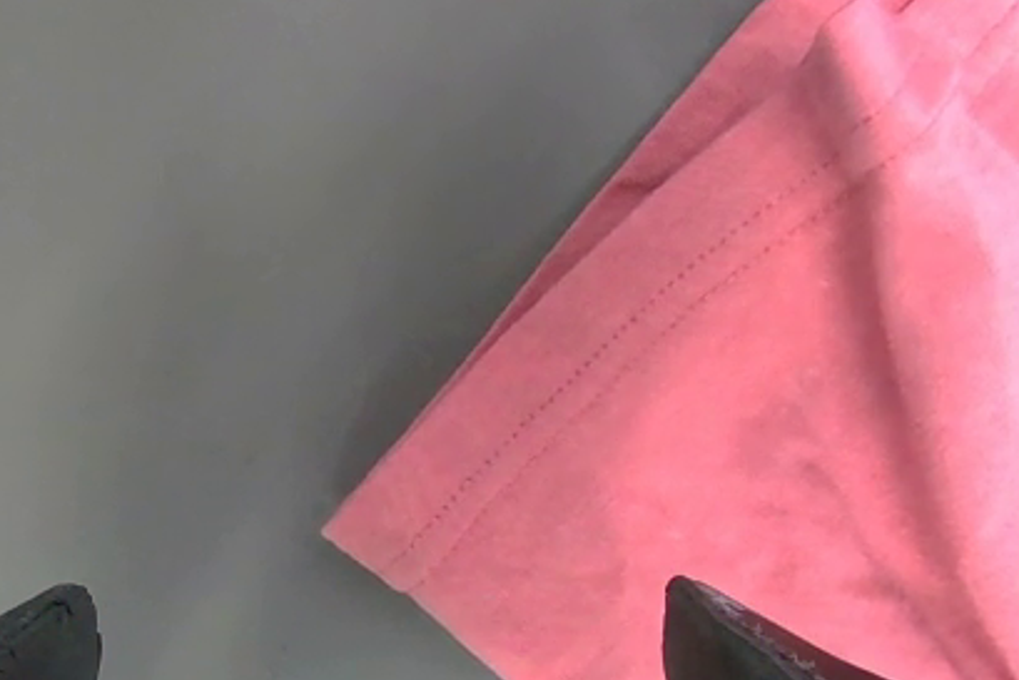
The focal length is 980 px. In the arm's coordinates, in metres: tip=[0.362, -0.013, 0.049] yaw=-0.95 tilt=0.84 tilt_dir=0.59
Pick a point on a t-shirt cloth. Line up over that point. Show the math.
T-shirt cloth: at (823, 369)
Going straight down, the gripper lands at: (372, 582)
Offset right in the image ≈ 0.080 m
Offset up in the image ≈ 0.038 m
Image right, in the arm's axes = (cos(yaw), sin(yaw)) = (cos(-0.95), sin(-0.95)) = (0.582, -0.813)
Image up, in the arm's axes = (-sin(yaw), cos(yaw)) = (0.813, 0.582)
Move = offset right × image right + offset up × image up = 0.080 × (0.582, -0.813) + 0.038 × (0.813, 0.582) = (0.077, -0.043) m
Target = tip + move = (0.362, -0.013) + (0.077, -0.043) = (0.439, -0.056) m
Distance to move = √(0.077² + (-0.043)²) = 0.088 m
Lined up before the move (within 0.02 m)? 0.088 ≥ 0.02, so no
